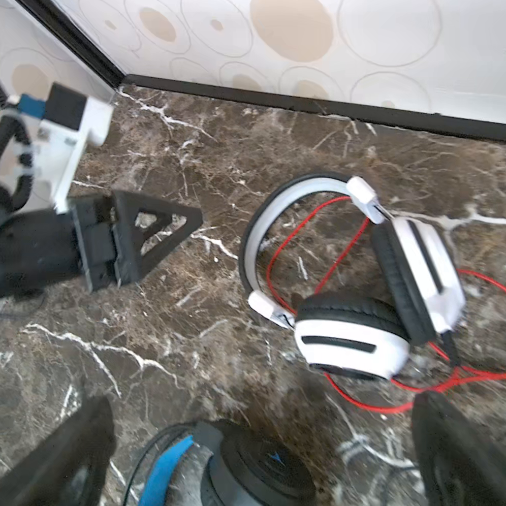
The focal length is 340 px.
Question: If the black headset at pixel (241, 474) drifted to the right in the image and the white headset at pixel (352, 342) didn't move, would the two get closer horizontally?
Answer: yes

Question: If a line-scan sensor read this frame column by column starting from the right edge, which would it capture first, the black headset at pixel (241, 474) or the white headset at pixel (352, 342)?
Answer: the white headset

